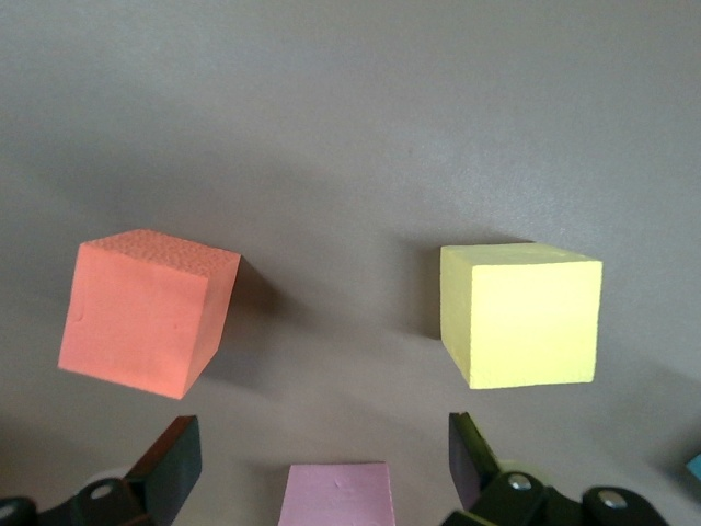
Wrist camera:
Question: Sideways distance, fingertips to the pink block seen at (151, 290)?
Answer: 3.1 in to the left.

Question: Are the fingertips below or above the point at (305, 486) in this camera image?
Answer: Above.

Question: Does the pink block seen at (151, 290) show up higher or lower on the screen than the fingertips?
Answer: Higher.

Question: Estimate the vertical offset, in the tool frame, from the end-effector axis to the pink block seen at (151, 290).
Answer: 1.8 in up.

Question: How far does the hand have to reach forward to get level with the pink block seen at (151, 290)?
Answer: 1.2 in.

